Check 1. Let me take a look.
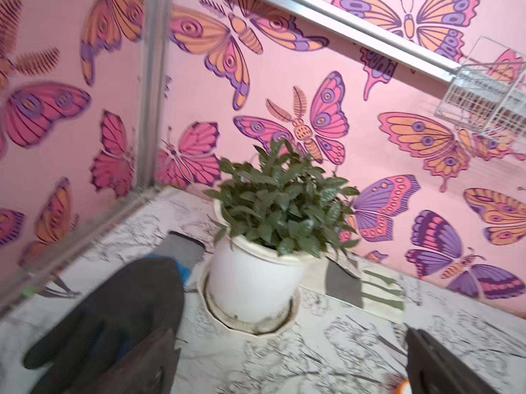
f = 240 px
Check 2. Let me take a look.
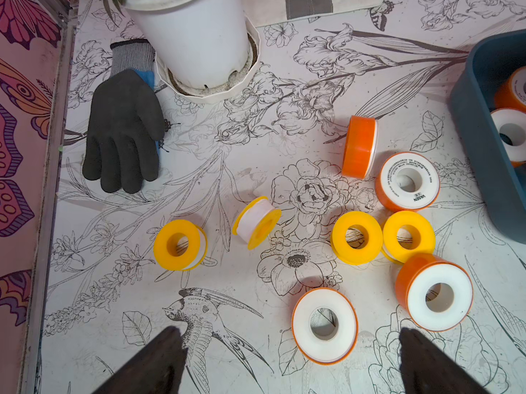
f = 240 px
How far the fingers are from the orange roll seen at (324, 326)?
Around 211 mm to the orange roll seen at (324, 326).

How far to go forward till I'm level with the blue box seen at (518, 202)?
163 mm ahead.

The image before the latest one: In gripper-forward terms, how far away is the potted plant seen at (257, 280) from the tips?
The potted plant seen at (257, 280) is 163 mm ahead.

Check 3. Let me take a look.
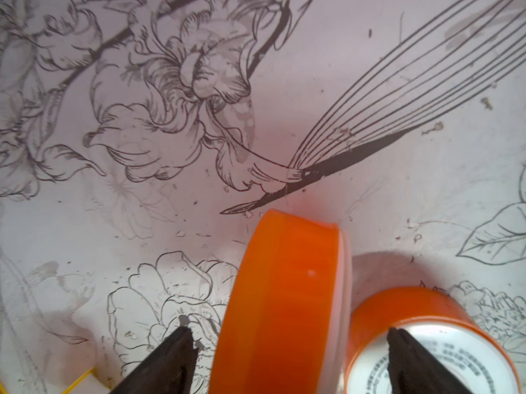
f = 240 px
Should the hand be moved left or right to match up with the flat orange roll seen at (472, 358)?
Right, judging by the image.

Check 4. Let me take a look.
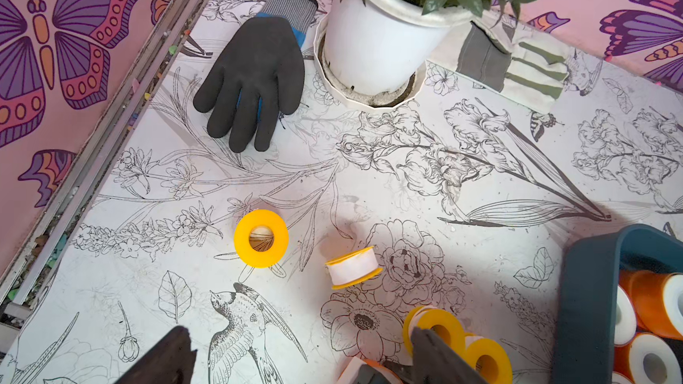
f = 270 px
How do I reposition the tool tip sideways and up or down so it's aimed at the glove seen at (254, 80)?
Roughly 62 mm to the left and 56 mm up.

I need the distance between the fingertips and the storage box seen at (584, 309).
It's 391 mm.

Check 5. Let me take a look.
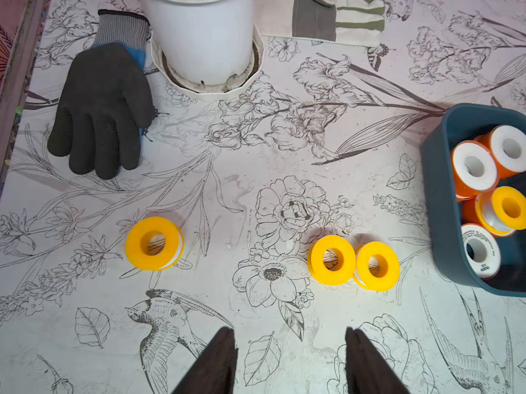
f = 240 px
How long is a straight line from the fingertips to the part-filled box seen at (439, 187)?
Approximately 320 mm.

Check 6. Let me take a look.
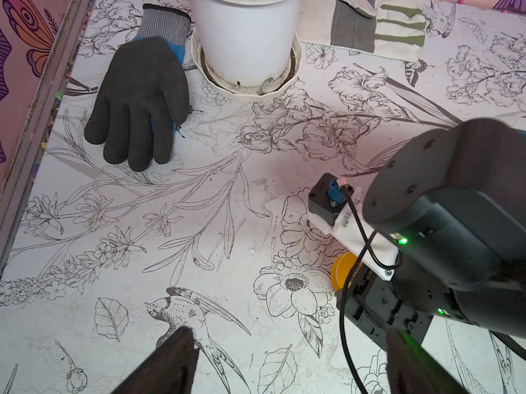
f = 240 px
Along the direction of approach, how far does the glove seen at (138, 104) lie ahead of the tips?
About 275 mm, forward only.

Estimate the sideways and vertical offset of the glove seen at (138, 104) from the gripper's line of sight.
About 201 mm to the left and 54 mm up.

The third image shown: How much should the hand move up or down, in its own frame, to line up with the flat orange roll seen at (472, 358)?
It's 2 mm down.

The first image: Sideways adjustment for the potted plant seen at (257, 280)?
42 mm to the left to line up with the potted plant seen at (257, 280).

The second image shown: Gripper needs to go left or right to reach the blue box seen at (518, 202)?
Right, as far as I can tell.

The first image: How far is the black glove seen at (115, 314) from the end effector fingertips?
Close to 273 mm.

